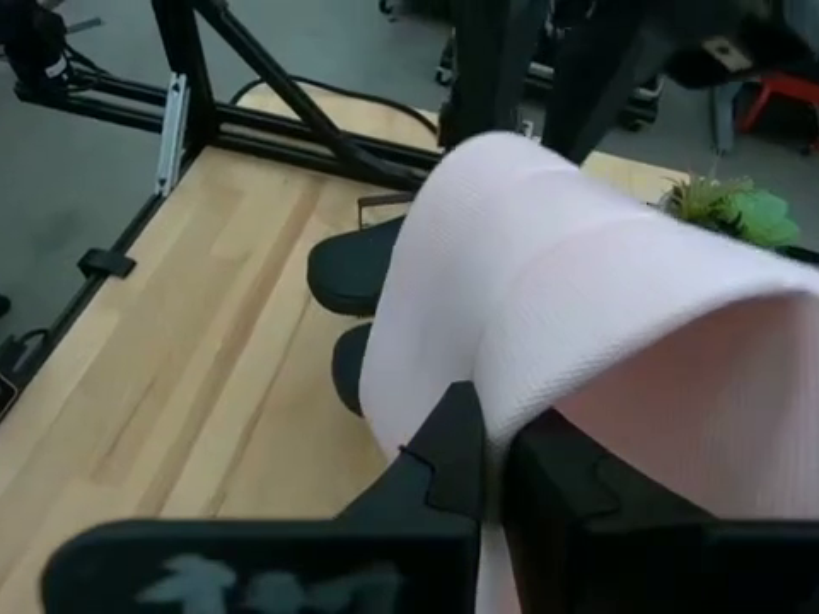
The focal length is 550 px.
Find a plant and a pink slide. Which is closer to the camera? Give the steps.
Plant: pixel (729, 207), depth ≈ 58.3 cm
Pink slide: pixel (766, 384), depth ≈ 11.5 cm
Comparison: 11.5 < 58.3
Closer to the camera: pink slide
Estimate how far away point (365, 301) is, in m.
0.448
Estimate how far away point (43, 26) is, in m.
0.748
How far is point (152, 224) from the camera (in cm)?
69.8
